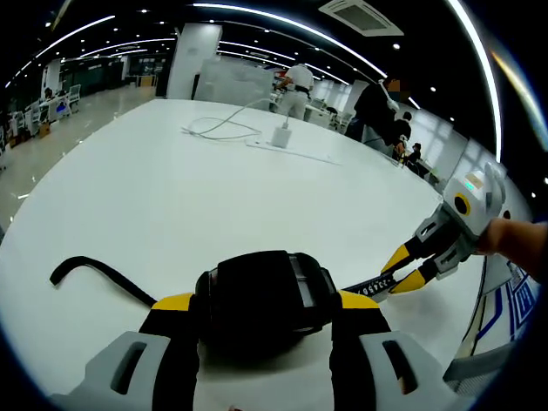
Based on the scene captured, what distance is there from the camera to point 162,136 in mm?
357

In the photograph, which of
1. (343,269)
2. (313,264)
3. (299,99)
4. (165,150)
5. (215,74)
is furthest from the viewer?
(299,99)

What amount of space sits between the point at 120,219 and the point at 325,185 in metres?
0.365

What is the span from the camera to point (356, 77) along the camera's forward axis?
4.734 meters

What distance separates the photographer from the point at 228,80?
862mm

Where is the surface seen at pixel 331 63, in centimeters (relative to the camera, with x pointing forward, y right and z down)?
(445.6, 187.6, -463.0)

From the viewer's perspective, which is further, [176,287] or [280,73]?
[280,73]

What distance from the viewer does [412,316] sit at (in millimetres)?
166

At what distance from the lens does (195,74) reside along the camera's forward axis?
3.277m

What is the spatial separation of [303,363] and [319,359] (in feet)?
0.051

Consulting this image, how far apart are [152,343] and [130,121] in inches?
24.36

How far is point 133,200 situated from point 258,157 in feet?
0.883

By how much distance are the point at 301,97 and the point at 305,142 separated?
87.02 inches

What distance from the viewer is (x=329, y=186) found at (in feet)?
1.252

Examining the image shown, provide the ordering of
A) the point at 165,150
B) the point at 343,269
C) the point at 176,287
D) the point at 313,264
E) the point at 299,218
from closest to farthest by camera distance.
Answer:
the point at 313,264
the point at 176,287
the point at 343,269
the point at 299,218
the point at 165,150

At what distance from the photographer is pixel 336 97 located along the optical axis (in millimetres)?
5371

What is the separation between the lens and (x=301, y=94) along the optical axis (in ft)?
7.573

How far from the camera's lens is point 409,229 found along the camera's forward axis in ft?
1.185

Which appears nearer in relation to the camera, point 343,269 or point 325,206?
point 343,269

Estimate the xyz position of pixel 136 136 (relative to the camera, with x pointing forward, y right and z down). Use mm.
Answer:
(329, -328, -169)

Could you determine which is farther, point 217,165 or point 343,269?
point 217,165

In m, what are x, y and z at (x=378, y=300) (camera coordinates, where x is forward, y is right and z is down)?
(0.175, 0.127, 0.114)

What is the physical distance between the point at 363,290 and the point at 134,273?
0.231 meters
